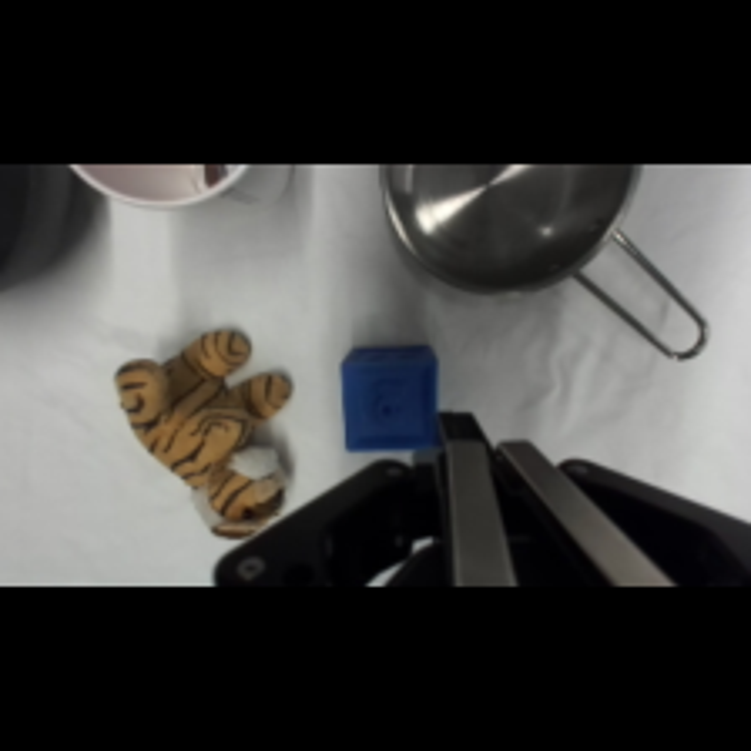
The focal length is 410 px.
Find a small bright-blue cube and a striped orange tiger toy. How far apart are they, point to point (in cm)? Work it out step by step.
Small bright-blue cube: pixel (390, 400), depth ≈ 24.0 cm
Striped orange tiger toy: pixel (202, 420), depth ≈ 23.9 cm
Offset in the image plane ≈ 11.1 cm
Depth offset = 24.0 - 23.9 = 0.1 cm
Total distance = √(offset in the image plane² + depth offset²) = √(11.1² + 0.1²) = 11.1 cm
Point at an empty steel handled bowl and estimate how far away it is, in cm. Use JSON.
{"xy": [511, 222], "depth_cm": 26.4}
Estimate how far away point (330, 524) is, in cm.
9.2
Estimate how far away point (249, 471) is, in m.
0.26
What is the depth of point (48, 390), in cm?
30.6
